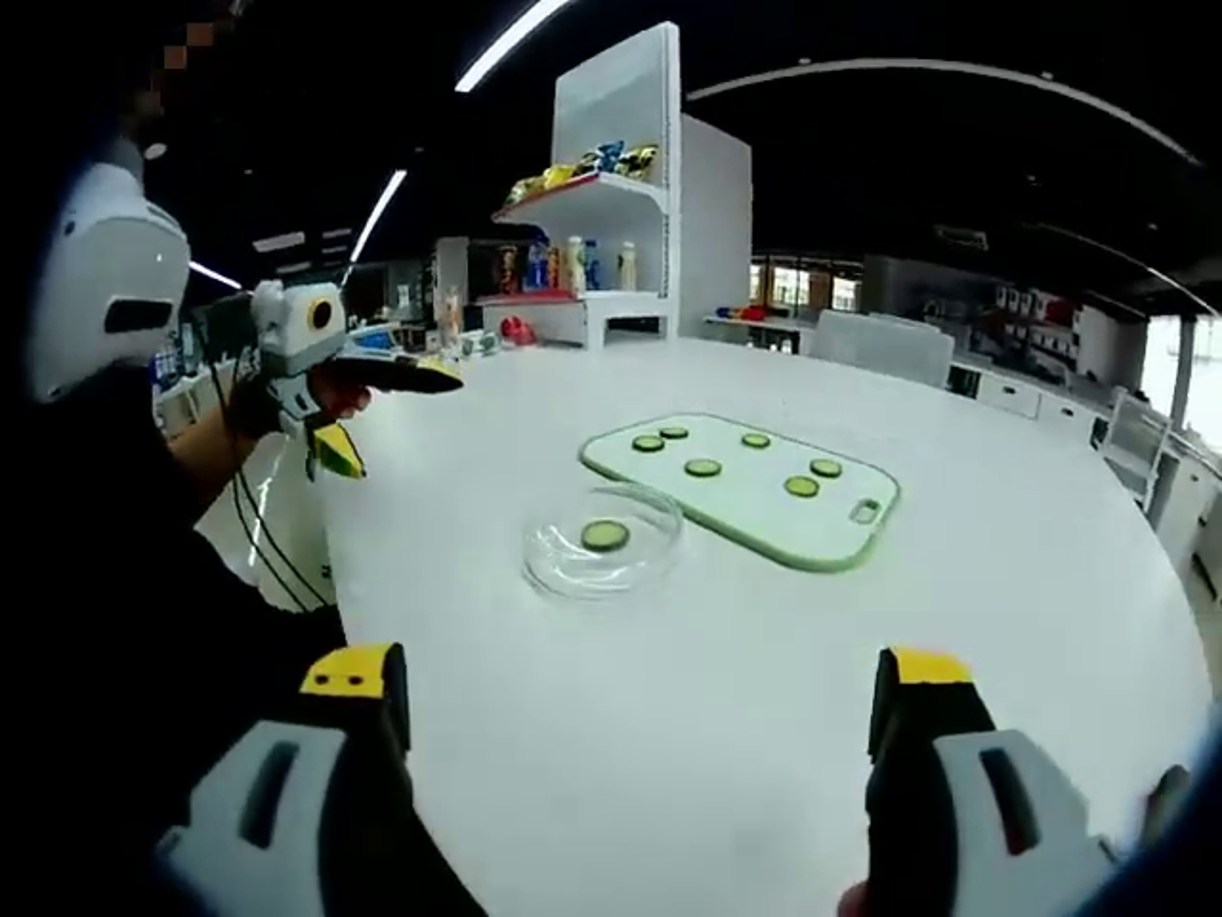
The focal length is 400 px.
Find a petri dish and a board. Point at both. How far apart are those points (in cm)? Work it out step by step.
Petri dish: pixel (575, 558), depth ≈ 25.3 cm
Board: pixel (825, 530), depth ≈ 26.9 cm
Difference across the image ≈ 17.9 cm
Depth difference = 26.9 − 25.3 = 1.6 cm
Distance = √(difference across the image² + depth difference²) = √(17.9² + 1.6²) = 18.0 cm
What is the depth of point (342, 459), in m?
0.213
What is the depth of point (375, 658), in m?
0.083
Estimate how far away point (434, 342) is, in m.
1.163
